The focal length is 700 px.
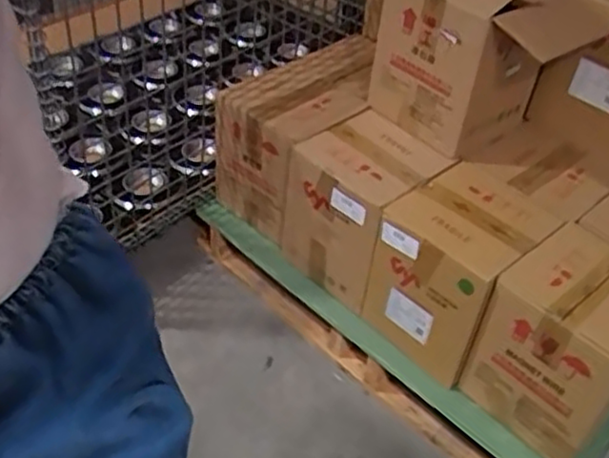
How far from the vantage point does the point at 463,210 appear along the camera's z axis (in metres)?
1.146

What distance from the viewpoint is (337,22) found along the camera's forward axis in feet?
5.647

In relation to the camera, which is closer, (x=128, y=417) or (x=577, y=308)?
(x=128, y=417)

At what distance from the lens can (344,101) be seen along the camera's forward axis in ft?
4.440

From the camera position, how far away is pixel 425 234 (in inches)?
43.30

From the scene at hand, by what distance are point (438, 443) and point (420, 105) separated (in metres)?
0.604

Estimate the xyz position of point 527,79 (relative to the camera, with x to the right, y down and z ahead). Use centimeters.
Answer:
(38.8, -26.0, 120.4)

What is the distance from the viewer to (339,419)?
4.227ft

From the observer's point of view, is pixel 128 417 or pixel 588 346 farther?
pixel 588 346

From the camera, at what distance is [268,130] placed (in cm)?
127.6

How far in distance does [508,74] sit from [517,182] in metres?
0.190

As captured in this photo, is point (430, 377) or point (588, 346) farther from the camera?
point (430, 377)

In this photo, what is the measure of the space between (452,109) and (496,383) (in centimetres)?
46.3

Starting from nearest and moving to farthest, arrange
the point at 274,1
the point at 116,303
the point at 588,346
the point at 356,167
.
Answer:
the point at 116,303 < the point at 588,346 < the point at 356,167 < the point at 274,1

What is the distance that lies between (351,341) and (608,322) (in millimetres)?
453

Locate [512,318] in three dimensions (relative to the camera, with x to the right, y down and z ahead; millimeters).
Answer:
(316, 136, 1052)

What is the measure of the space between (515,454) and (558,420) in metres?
0.108

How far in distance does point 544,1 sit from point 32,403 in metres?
1.078

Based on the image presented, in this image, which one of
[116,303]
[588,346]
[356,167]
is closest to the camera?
[116,303]

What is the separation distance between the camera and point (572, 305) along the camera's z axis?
3.350 ft

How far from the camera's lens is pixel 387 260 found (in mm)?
1170

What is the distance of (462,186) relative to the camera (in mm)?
1190

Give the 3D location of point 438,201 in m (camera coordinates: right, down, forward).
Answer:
(0.226, -0.046, 1.168)
